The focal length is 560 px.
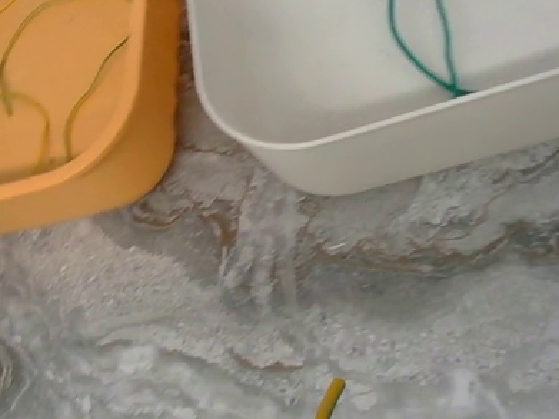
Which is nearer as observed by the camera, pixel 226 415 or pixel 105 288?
pixel 226 415

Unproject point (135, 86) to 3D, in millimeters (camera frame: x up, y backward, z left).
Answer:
(58, -272, 68)

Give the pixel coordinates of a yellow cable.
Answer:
(326, 415)

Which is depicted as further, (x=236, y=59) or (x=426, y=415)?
(x=236, y=59)

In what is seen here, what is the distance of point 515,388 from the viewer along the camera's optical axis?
236 millimetres

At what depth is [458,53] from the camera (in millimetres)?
301

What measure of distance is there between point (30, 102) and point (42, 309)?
0.15m

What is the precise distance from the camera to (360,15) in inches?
12.98

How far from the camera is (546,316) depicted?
9.54 inches

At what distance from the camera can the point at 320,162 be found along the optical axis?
0.24 meters

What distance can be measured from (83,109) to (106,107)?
0.02 m

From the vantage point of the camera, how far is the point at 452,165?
26.9 cm

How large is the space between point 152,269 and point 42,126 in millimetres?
138

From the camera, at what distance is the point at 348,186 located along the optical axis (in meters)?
0.27

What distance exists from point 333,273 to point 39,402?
0.18 meters

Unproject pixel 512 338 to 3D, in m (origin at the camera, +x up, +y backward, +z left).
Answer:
(-0.058, -0.244, -0.106)

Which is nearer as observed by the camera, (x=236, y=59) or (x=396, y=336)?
(x=396, y=336)

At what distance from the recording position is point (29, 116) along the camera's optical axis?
388 mm
